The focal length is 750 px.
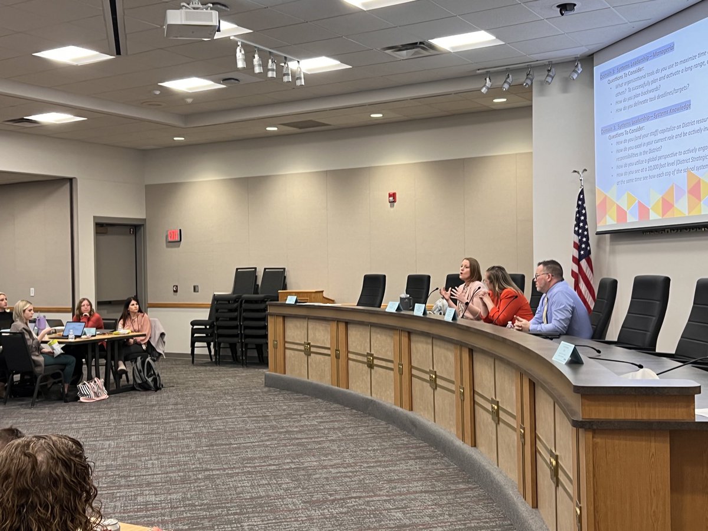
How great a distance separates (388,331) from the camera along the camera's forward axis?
22.5 ft

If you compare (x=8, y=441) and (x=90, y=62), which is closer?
(x=8, y=441)

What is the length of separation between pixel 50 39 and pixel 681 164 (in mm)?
5748

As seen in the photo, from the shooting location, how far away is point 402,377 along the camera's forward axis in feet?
21.6

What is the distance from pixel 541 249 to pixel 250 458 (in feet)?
13.9

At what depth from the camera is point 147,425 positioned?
6934mm

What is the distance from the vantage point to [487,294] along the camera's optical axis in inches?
252

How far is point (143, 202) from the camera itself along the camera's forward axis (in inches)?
516

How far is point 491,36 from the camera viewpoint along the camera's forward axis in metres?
7.21

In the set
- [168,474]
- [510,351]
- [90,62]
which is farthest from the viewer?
[90,62]

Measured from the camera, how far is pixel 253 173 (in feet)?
39.8

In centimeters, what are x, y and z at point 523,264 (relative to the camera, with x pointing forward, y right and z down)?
(984, 222, -1)

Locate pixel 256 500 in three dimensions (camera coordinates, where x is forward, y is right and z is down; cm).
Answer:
(457, -59, 143)

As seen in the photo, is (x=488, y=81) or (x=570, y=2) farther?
(x=488, y=81)

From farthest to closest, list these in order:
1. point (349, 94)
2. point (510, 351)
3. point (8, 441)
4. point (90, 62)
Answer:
point (349, 94) > point (90, 62) > point (510, 351) > point (8, 441)

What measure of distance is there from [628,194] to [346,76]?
3.41m

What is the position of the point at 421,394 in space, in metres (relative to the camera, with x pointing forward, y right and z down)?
(6.20, 0.56, 1.06)

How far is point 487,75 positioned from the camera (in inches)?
332

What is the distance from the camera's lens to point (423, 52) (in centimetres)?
758

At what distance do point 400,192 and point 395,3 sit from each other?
471cm

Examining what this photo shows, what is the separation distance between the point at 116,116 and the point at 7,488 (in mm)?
9283

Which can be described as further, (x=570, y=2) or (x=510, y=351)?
(x=570, y=2)

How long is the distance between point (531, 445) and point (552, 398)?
715 millimetres
